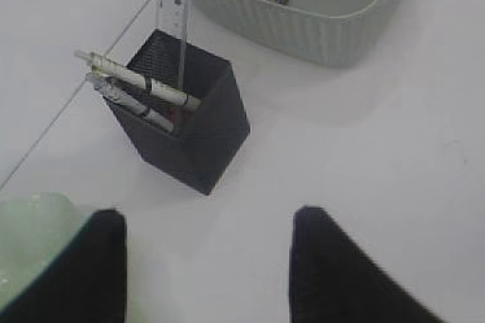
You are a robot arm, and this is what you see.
What distance is the pen holder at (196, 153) from the robot's fingertips?
[1] 0.36 metres
[2] 0.53 metres
-> [1] 0.36 metres
